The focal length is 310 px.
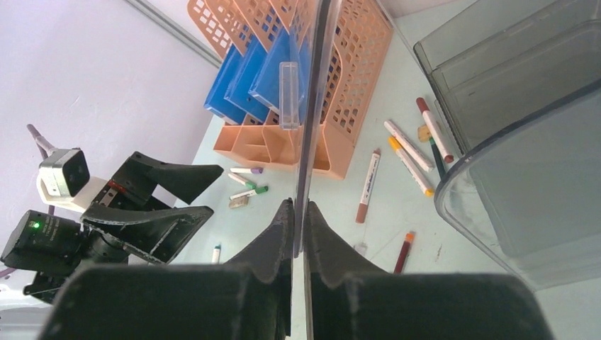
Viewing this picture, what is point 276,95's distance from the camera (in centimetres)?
56.0

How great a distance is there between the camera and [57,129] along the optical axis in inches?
30.67

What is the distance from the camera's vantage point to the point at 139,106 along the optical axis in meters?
0.910

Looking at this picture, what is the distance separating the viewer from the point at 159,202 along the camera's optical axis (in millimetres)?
403

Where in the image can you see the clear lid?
(316, 85)

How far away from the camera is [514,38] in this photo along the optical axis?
325mm

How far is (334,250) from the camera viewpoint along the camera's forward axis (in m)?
0.086

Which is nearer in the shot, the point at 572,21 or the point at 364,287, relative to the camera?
the point at 364,287

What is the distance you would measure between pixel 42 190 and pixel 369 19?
541mm

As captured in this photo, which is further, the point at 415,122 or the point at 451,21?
the point at 415,122

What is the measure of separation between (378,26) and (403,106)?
0.171 m

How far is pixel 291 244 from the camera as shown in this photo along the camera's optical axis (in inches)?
3.52

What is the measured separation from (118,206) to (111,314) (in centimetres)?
38.1

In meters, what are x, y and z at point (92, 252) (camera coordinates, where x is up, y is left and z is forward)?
(-0.092, 0.235, 0.338)

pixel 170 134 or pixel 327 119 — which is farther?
pixel 170 134

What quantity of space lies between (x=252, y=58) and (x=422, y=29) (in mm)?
317

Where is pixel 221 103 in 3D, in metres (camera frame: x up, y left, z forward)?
(0.142, 0.175, 0.654)

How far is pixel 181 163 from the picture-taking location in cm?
102.0
